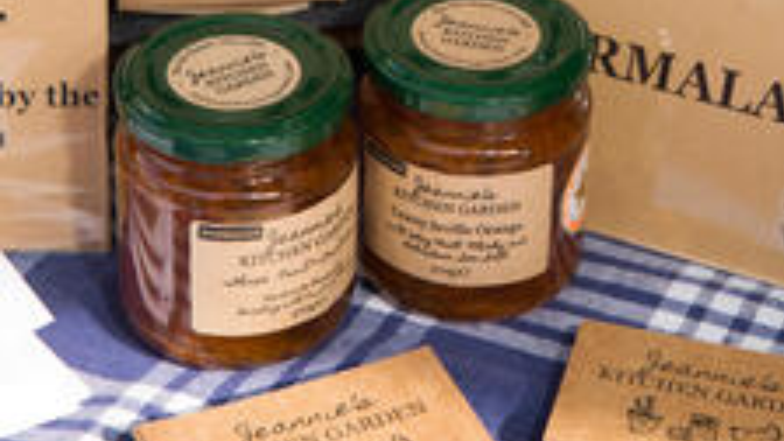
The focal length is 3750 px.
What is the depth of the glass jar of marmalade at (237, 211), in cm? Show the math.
Opposite edges: (235, 13), (235, 367)
Physical size ≈ 10.0 cm
Size in the image = 367 − 13 = 354 px
Distance from the camera = focal length × physical size / size in the image = 3750 × 10.0 / 354 = 105.9 cm
